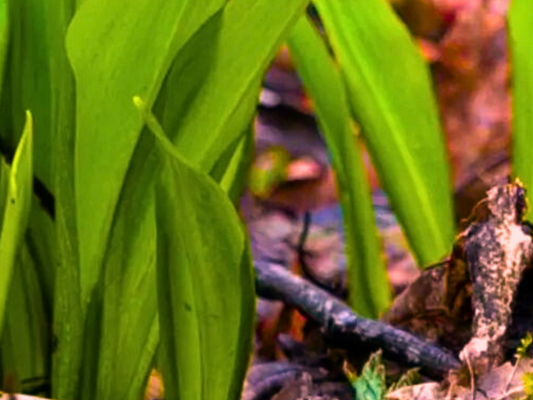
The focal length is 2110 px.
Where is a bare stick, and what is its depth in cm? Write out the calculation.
Position in the image: (351, 321)
Edge pixels: (256, 275), (457, 370)
Size in the image = sqrt((457 - 256)**2 + (370 - 275)**2) = 222 px
Physical size ~ 4.7 cm
Depth = focal length * physical size / size in the image = 2110 * 4.7 / 222 = 44.7 cm
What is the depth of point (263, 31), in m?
0.40
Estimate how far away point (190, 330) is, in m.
0.42
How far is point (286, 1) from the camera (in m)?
0.40
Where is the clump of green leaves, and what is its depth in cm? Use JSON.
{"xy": [15, 34], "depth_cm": 43.1}
